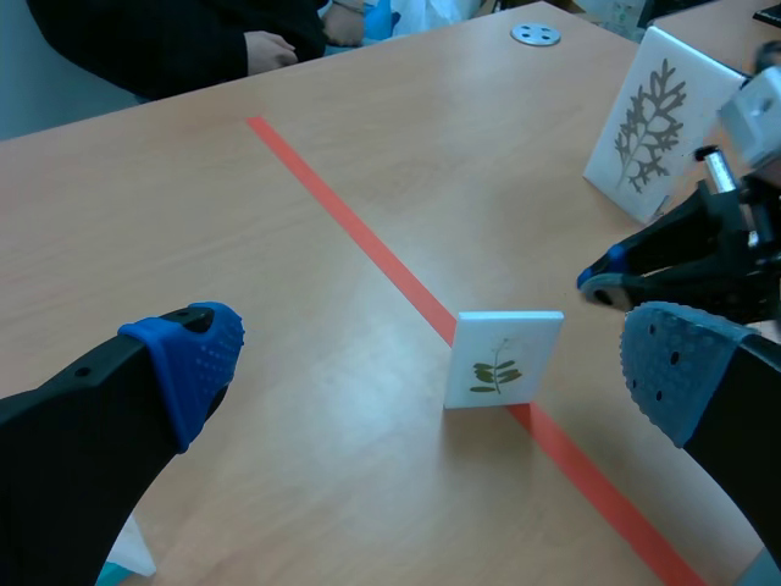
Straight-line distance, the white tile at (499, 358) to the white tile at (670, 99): 27.5 cm.
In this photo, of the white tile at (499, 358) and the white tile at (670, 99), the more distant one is the white tile at (670, 99).
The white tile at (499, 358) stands 8.4 cm high.
